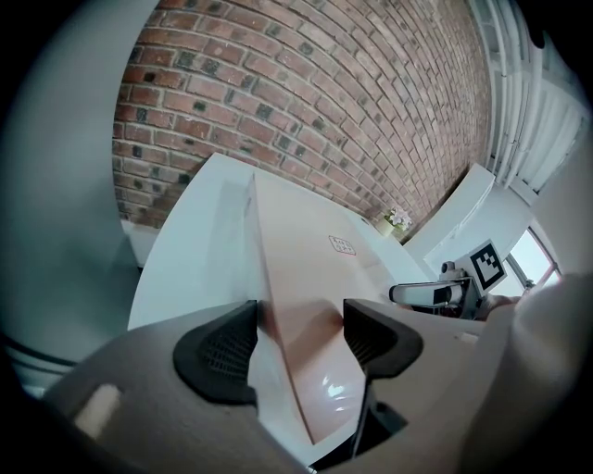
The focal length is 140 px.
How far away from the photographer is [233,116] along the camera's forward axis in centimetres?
31.1

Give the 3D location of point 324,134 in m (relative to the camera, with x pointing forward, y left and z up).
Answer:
(0.425, -0.097, 0.351)

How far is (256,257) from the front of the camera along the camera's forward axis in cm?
10.7

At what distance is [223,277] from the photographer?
13.5 centimetres

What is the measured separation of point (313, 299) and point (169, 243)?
0.159m

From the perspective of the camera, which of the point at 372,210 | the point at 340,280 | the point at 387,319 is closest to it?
the point at 387,319

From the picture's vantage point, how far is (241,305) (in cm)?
7.6

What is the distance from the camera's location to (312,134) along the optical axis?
41.7 cm

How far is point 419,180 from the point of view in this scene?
0.736m

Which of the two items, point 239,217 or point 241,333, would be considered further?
point 239,217

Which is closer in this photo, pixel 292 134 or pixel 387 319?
pixel 387 319

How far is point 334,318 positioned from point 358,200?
0.730m

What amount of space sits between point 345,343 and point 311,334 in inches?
1.07

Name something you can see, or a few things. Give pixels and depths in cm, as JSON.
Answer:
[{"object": "folder", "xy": [315, 269], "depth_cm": 11.1}]

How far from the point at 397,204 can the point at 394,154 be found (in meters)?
0.420

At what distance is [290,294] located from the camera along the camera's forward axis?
0.292 ft

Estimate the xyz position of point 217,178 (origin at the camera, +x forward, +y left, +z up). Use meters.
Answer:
(0.262, 0.169, 0.120)

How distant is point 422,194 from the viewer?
0.873 m
